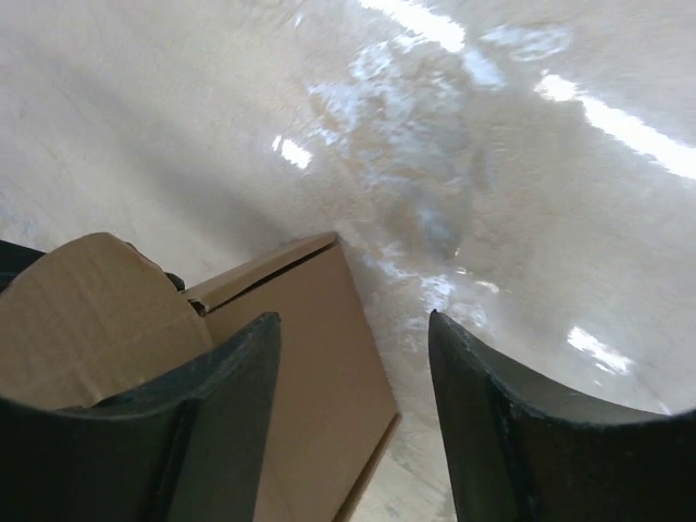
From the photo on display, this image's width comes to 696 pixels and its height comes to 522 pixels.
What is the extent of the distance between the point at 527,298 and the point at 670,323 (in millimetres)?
57

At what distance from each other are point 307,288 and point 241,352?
0.091m

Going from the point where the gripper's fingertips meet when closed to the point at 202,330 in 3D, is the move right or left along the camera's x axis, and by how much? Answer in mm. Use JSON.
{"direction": "left", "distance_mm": 48}

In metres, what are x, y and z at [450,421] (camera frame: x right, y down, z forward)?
(0.025, 0.040, 0.112)

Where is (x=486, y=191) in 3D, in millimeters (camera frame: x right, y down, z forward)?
(58, -34, 191)

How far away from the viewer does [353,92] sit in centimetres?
20.1

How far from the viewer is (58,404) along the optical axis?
114 mm

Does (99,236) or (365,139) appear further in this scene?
(365,139)

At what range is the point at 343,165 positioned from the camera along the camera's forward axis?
0.214 metres

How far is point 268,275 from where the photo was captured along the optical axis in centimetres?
17.6

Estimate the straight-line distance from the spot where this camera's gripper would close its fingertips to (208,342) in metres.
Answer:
0.048

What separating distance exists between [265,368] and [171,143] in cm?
18.2

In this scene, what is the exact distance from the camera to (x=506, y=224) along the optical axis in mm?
192

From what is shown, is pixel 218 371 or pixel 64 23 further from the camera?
pixel 64 23

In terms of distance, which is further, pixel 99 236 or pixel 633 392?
pixel 633 392

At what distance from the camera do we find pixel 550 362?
202mm

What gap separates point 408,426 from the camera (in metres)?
0.244

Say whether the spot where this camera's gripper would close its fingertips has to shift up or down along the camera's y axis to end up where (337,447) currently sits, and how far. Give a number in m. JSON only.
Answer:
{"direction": "down", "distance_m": 0.061}

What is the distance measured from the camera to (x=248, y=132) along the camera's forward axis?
229mm

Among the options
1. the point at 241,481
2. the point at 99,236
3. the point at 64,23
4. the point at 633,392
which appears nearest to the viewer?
the point at 241,481

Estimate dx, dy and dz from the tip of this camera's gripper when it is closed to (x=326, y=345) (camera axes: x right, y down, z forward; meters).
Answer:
(-0.012, 0.017, 0.046)

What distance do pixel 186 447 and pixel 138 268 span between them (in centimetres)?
9.0

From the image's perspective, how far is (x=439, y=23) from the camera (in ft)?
0.586

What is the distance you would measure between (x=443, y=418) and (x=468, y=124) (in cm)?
12.6

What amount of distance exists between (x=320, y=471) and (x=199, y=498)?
108 millimetres

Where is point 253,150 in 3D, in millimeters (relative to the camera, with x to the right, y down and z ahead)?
(-55, -63, 230)

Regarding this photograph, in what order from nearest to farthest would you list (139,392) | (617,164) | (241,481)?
(139,392)
(241,481)
(617,164)
